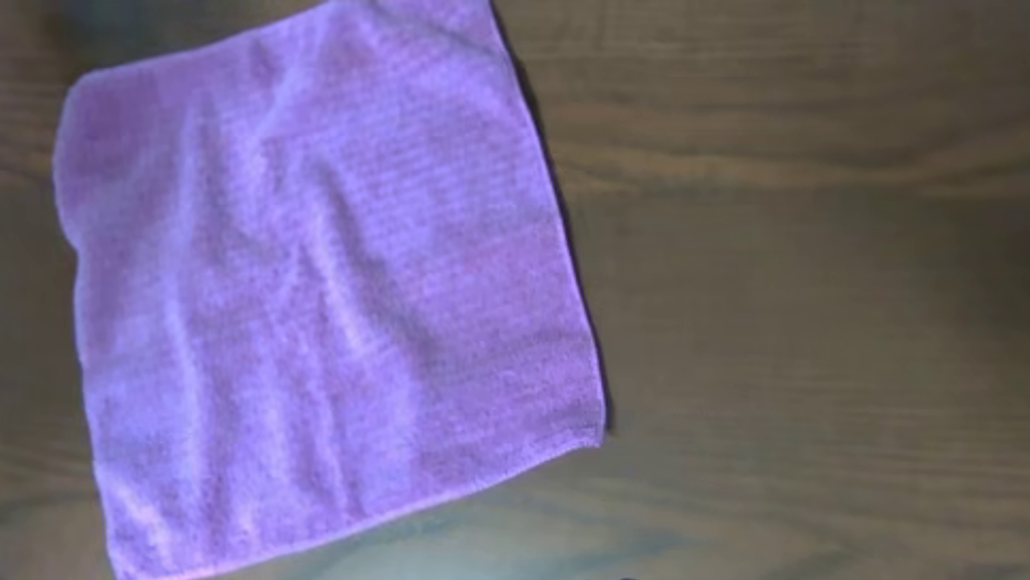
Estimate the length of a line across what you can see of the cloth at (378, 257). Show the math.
True size ≈ 29.1 cm
Edges: (77, 344), (557, 207)
Apparent size = √((557 − 77)² + (344 − 207)²) = 499 px
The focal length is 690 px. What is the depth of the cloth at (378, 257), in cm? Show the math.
Distance = focal length × true size / apparent size = 690 × 29.1 / 499 = 40.2 cm
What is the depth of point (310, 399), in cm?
37.2
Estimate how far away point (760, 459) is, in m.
0.34
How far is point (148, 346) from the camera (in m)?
0.39
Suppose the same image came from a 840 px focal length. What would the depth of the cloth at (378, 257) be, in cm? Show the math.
Distance = focal length × true size / apparent size = 840 × 29.1 / 499 = 49.0 cm
